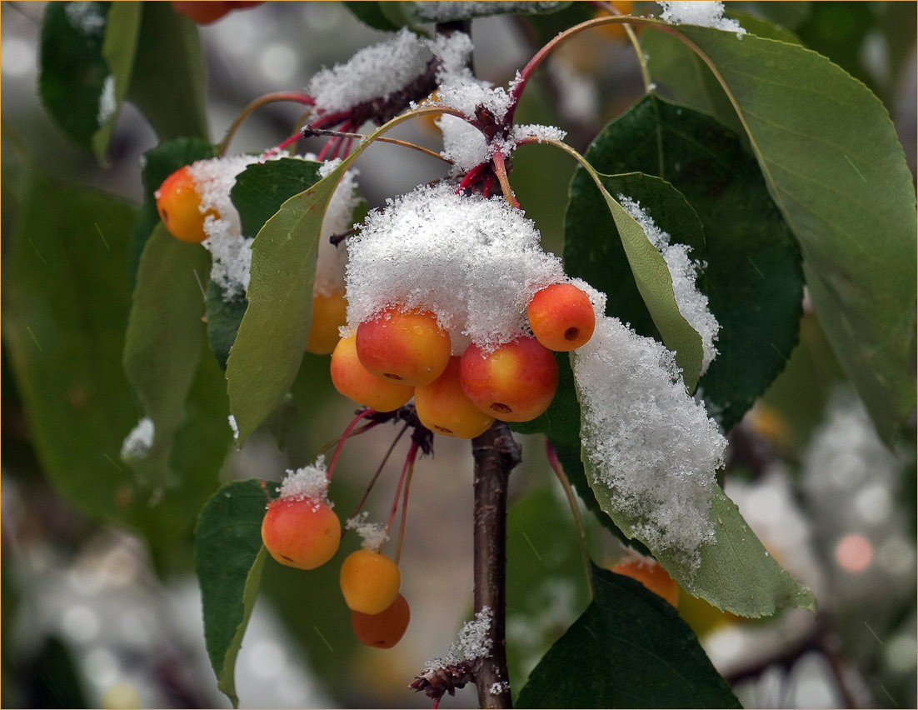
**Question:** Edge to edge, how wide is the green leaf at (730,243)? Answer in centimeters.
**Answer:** approx. 2.7 centimetres

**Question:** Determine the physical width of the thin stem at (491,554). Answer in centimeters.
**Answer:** approx. 0.4 centimetres

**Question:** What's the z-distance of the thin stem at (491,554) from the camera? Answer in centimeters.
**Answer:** approx. 16.7 centimetres

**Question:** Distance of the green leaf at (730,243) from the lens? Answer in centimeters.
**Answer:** approx. 17.4 centimetres

